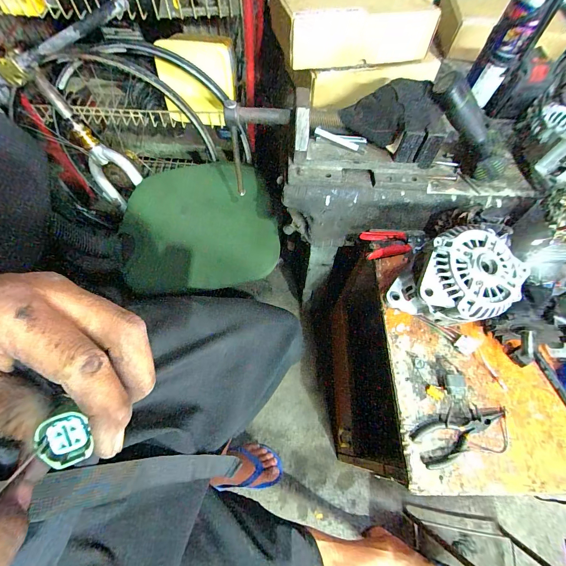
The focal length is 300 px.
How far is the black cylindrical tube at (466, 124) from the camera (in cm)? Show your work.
Edge pixels: (444, 73), (496, 179)
Physical size parallel to the image plane ≈ 20.2 cm
Apparent size = √((496 − 444)² + (179 − 73)²) = 118 px
Depth = focal length × physical size / apparent size = 300 × 20.2 / 118 = 51.4 cm
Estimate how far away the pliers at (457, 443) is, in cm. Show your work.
Edge pixels: (421, 453), (503, 419)
Physical size parallel to the image plane ≈ 12.7 cm
Apparent size = √((503 − 421)² + (453 − 419)²) = 89 px
Depth = focal length × physical size / apparent size = 300 × 12.7 / 89 = 42.8 cm
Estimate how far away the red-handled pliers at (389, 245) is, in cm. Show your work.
Edge pixels: (365, 242), (423, 231)
Physical size parallel to the image plane ≈ 11.2 cm
Apparent size = √((423 − 365)² + (242 − 231)²) = 59 px
Depth = focal length × physical size / apparent size = 300 × 11.2 / 59 = 56.9 cm
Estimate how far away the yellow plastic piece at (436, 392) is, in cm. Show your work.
Edge pixels: (425, 389), (444, 396)
Physical size parallel to the image plane ≈ 3.1 cm
Apparent size = √((444 − 425)² + (396 − 389)²) = 20 px
Depth = focal length × physical size / apparent size = 300 × 3.1 / 20 = 46.5 cm
